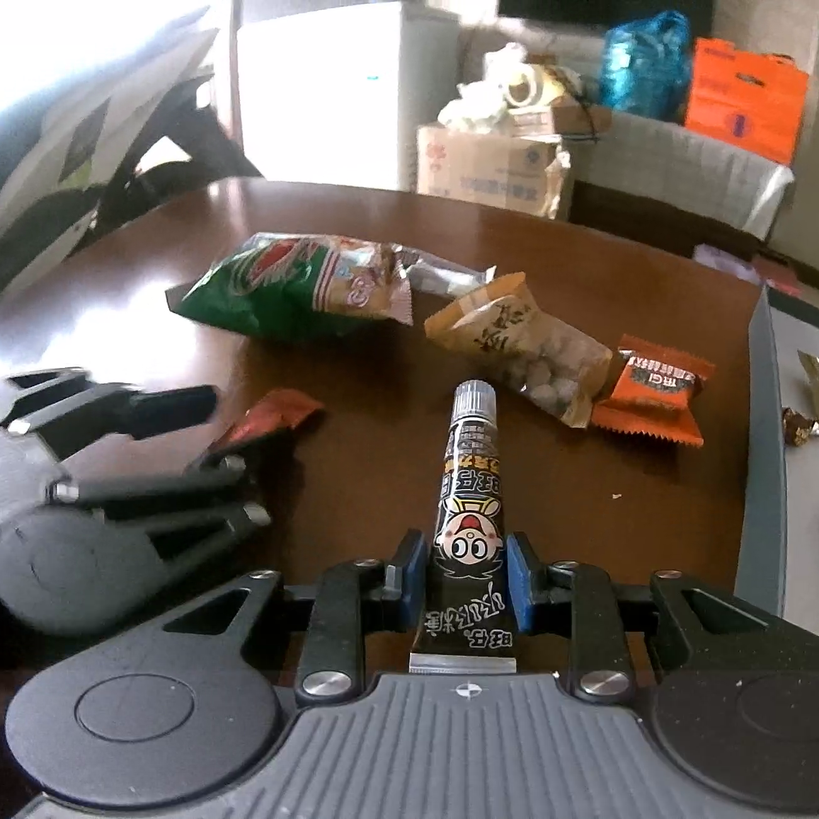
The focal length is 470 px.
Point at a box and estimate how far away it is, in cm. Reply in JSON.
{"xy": [746, 101], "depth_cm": 107.9}
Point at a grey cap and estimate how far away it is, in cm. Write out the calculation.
Location: (474, 396)
Edge pixels: (453, 401), (495, 402)
Apparent span = sqrt((495 - 453)^2 + (402 - 401)^2) = 42 px
Physical span: about 1.9 cm
Depth = focal length * physical span / apparent span = 470 * 1.9 / 42 = 21.3 cm
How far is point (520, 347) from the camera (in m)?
0.217
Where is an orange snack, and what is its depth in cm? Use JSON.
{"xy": [659, 382], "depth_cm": 22.0}
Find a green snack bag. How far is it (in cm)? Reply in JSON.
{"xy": [285, 285], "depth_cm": 22.3}
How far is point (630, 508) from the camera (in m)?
0.192
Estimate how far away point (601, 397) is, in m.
0.231
